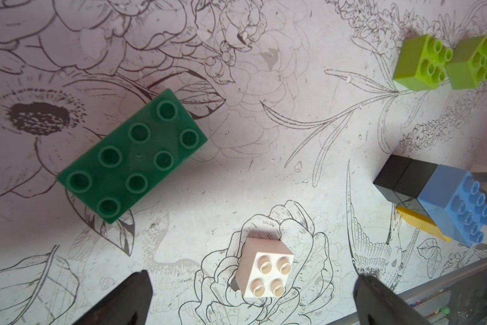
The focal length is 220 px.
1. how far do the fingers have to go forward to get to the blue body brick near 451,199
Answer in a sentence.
The approach-axis offset between the TCP and the blue body brick near 451,199 is 64 mm.
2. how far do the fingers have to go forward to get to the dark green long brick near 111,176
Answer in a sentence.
The approach-axis offset between the TCP and the dark green long brick near 111,176 is 26 mm.
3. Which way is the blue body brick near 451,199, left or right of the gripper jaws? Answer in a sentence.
The side of the gripper that the blue body brick near 451,199 is on is the right.
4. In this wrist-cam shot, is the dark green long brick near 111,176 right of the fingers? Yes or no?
No
